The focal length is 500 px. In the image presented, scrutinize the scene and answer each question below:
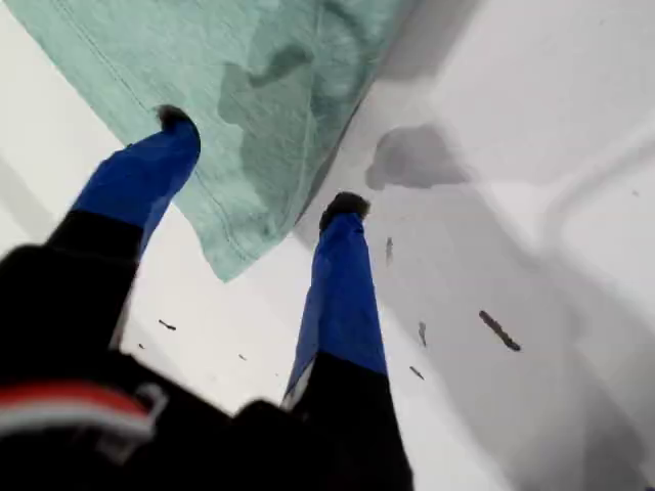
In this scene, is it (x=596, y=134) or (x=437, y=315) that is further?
(x=437, y=315)

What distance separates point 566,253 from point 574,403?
5.1 cm

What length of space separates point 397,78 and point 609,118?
0.157 feet

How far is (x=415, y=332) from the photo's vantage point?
162mm

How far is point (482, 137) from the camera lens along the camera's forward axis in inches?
4.80

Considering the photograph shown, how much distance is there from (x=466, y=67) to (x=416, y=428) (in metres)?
0.13

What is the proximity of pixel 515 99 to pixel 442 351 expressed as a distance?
8.2cm

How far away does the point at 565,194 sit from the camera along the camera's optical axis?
120mm

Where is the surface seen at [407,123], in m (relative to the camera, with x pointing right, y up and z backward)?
(0.021, 0.031, -0.129)

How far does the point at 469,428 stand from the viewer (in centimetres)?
17.2

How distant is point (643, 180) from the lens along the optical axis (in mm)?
111

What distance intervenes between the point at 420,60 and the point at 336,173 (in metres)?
0.04

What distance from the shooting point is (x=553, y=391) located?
14.9 centimetres

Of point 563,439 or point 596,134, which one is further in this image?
point 563,439

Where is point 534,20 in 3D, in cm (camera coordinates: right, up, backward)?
(4.4, 4.7, -10.5)

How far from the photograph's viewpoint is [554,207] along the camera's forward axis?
0.12m

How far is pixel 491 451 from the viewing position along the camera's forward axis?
0.17m

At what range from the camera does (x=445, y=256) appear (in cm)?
14.3

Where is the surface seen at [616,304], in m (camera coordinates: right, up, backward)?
(0.073, -0.015, -0.127)

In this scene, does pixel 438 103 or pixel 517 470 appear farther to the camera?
pixel 517 470

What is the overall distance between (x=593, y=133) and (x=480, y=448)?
0.11 m
